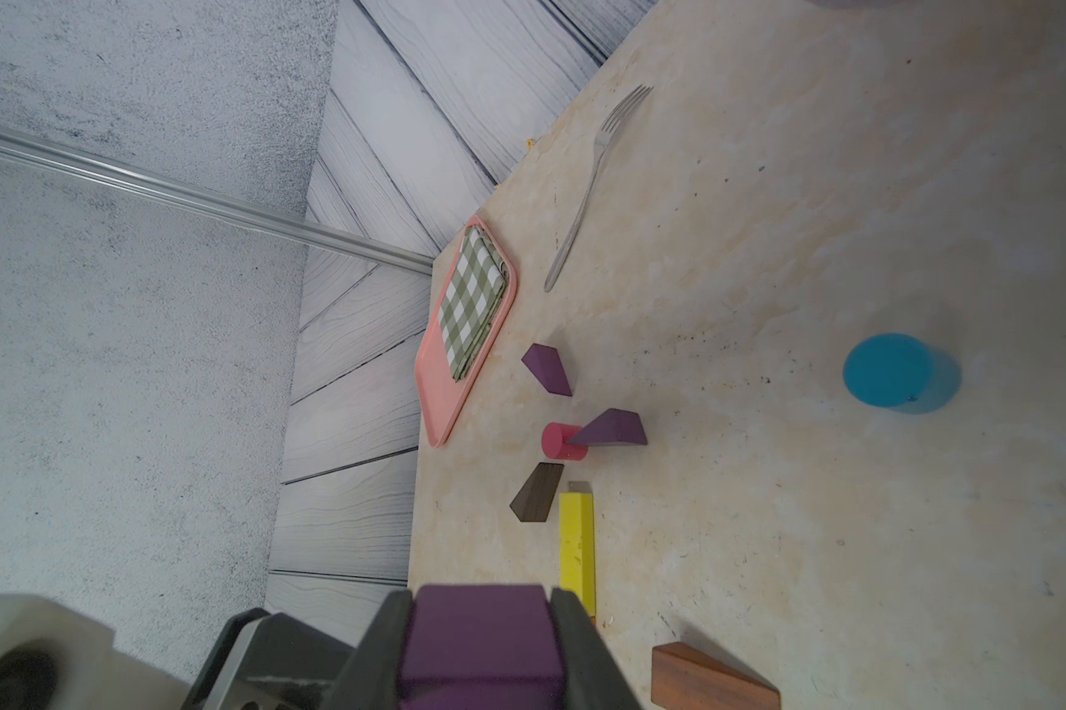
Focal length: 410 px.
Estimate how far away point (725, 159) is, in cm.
28.3
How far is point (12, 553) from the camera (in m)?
0.53
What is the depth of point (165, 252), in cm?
67.1
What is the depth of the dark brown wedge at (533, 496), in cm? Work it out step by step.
Real span ~ 5.9 cm
Opposite edges: (525, 522), (545, 463)
Span in pixels = sqrt((545 - 525)**2 + (522 - 463)**2) = 62 px
Distance from the camera = focal length * real span / span in pixels = 410 * 5.9 / 62 = 39.0 cm
